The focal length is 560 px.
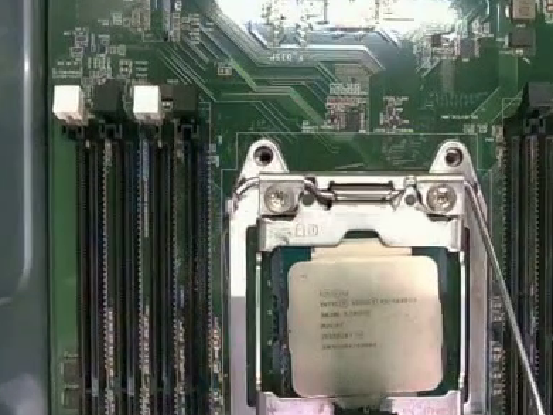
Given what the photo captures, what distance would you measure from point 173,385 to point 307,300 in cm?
4.8

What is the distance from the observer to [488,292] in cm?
16.2

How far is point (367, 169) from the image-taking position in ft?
0.545

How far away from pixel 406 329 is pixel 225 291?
0.054 m

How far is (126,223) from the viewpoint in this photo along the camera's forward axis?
0.168 meters

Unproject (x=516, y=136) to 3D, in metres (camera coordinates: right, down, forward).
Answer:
(0.071, -0.021, 0.159)

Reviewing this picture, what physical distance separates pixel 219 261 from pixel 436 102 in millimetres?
80

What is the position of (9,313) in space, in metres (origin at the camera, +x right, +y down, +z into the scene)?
(-0.070, 0.028, 0.155)

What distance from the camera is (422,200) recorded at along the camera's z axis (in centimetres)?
16.0

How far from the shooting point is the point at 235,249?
0.544ft

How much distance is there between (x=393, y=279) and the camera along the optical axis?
158mm

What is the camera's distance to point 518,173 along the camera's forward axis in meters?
0.160

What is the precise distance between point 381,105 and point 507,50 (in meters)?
0.042

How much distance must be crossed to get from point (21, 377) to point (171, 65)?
0.098 meters

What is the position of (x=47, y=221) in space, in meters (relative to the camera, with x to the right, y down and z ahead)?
(-0.066, 0.004, 0.171)

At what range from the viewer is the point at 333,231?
160 millimetres

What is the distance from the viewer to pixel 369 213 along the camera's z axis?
0.525 ft

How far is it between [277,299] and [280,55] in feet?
0.235
